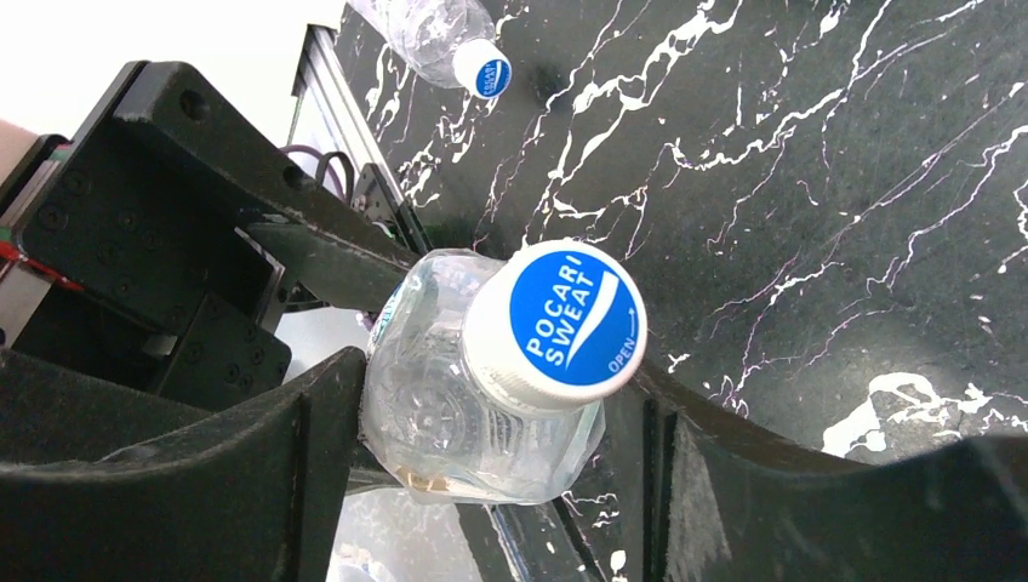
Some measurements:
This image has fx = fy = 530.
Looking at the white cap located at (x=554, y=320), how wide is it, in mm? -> 36
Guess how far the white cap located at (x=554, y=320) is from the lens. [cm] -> 9
